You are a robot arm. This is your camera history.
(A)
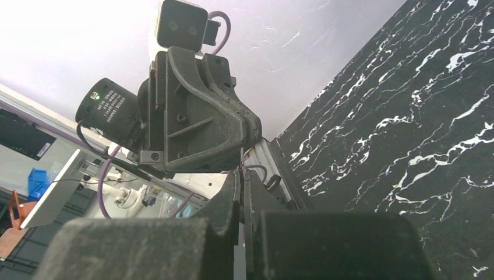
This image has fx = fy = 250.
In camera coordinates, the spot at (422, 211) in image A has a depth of 13.4 inches.
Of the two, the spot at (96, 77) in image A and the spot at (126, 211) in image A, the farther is the spot at (126, 211) in image A.
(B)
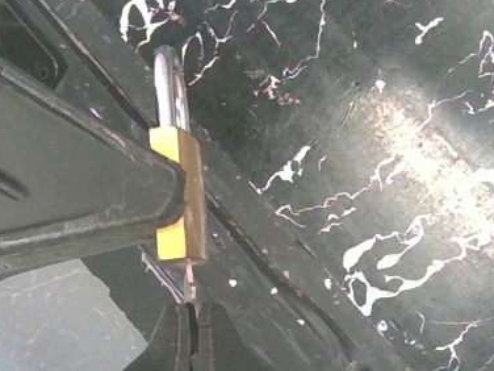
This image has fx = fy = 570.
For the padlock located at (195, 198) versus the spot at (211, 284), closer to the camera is the padlock located at (195, 198).
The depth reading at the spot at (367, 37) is 12.3 inches.
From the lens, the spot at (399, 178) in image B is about 12.7 inches away.
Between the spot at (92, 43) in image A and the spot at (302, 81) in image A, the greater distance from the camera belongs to the spot at (302, 81) in image A.
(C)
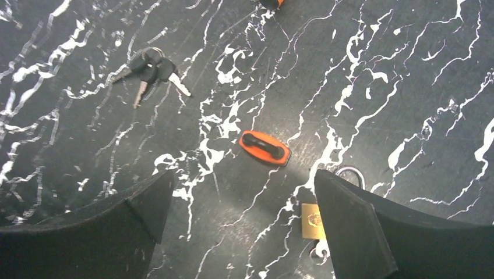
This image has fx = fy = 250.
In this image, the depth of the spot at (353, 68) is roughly 9.7 inches.
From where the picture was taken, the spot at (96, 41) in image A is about 23.3 inches away.
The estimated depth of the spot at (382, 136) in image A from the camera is 18.0 inches.
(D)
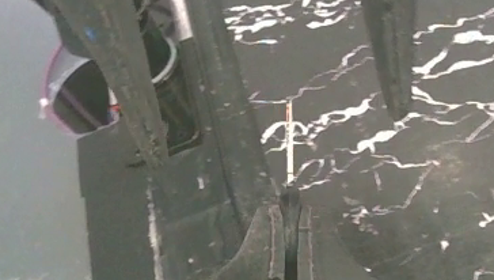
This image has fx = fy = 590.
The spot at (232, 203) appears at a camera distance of 17.9 inches.
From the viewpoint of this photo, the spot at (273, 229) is 5.1 inches away.
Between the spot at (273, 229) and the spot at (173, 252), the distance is 13.0 inches.
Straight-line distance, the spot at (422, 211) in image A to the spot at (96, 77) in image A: 28.8 inches.
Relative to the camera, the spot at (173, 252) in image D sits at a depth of 17.6 inches.
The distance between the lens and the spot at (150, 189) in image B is 4.9 inches.
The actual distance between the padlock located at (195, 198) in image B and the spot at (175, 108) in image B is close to 0.9 inches.
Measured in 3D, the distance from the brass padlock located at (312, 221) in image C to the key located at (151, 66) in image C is 8.9 inches.
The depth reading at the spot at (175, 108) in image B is 5.4 inches.
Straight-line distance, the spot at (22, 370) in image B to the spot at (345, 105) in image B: 15.2 inches.
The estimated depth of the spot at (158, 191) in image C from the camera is 5.0 inches.
